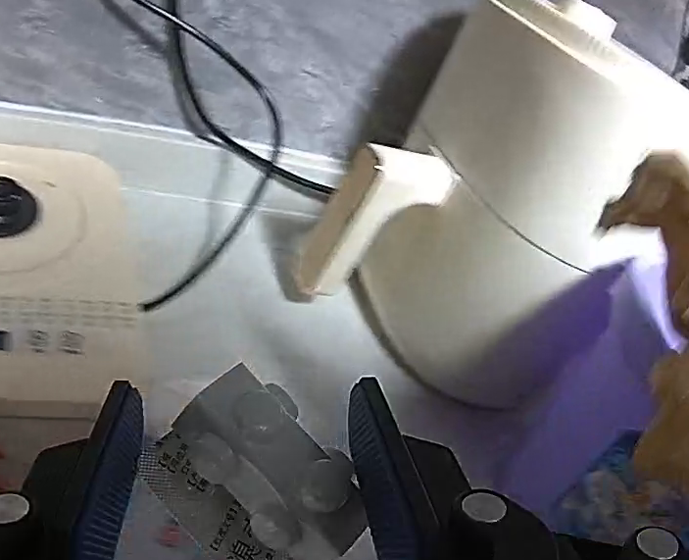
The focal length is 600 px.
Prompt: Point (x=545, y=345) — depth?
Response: 14.7 inches.

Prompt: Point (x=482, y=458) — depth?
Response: 15.4 inches.

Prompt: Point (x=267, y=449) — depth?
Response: 4.6 inches.

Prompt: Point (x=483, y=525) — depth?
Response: 3.1 inches.

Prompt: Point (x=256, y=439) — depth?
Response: 4.5 inches.

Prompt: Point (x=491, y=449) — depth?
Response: 15.8 inches.

